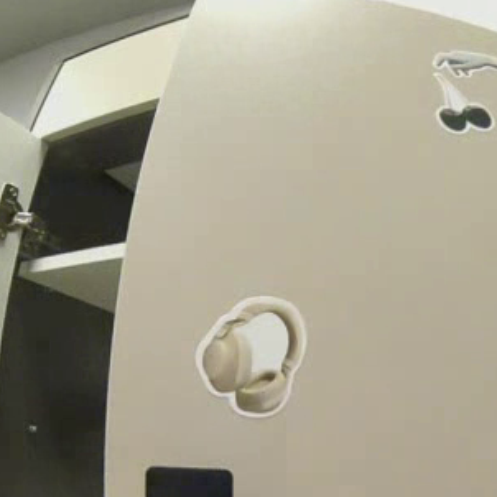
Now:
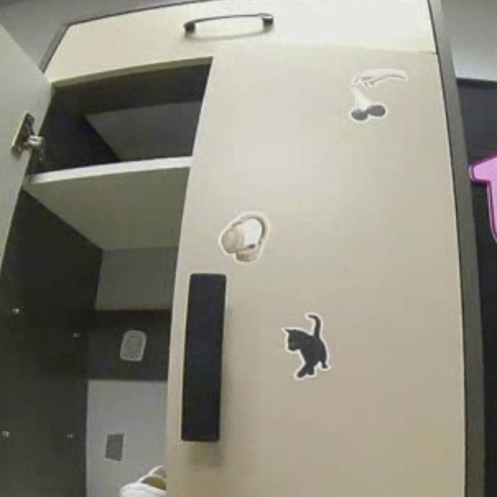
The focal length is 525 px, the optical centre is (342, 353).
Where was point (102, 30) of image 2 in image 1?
[99, 62]
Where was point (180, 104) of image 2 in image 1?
hidden
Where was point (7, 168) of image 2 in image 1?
out of view
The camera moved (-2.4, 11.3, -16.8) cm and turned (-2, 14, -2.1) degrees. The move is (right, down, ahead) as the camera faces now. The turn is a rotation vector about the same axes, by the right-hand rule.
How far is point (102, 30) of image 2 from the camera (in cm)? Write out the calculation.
In image 1: (99, 62)
Lens distortion: too large to triangulate
Depth ≈ 52.4 cm
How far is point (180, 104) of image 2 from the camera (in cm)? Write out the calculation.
In image 1: hidden, so can't triangulate
Depth ≈ 60.9 cm
